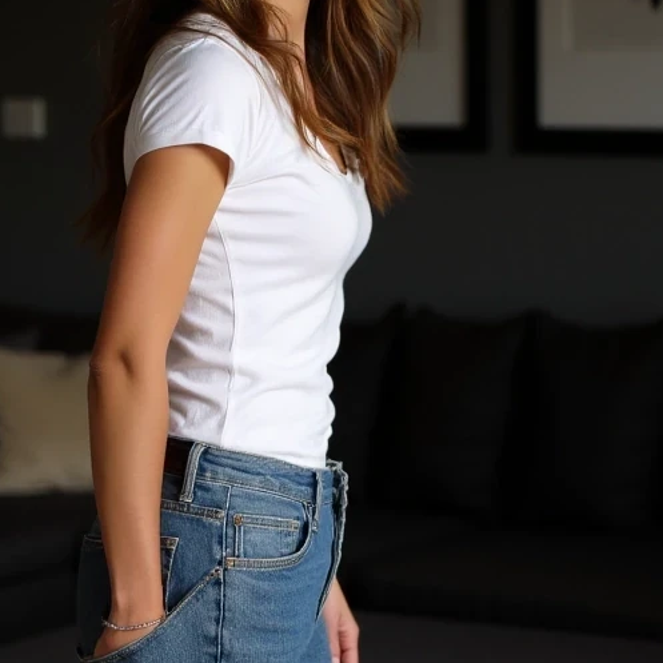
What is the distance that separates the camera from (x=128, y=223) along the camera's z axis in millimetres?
1841

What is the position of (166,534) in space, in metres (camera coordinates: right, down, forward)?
(-0.15, 0.18, 1.91)

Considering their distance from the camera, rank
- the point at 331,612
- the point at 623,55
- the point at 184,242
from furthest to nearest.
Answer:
the point at 623,55, the point at 331,612, the point at 184,242

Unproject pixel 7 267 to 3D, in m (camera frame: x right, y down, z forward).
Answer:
(-0.93, -0.18, 6.12)

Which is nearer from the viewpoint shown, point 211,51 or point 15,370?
point 211,51

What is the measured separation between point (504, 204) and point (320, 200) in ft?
11.3

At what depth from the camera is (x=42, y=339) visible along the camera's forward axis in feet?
18.5

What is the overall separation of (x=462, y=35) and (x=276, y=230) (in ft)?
11.5

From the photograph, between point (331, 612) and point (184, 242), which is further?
point (331, 612)

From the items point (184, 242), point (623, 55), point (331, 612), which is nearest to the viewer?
point (184, 242)

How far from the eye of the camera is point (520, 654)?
11.7 ft

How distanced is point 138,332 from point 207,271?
0.37 ft

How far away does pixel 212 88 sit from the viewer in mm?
1864

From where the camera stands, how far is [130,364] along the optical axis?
1841 millimetres

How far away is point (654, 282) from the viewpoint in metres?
5.17

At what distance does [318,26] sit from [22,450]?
3.27 m

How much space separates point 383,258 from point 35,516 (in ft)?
3.84

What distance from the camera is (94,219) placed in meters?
2.15

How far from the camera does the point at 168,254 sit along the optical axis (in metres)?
1.83

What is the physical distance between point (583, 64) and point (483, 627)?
185cm

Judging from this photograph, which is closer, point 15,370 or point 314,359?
point 314,359

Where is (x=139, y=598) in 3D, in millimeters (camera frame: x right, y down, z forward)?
(-169, 234, 1867)

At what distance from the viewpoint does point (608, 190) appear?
5217 mm
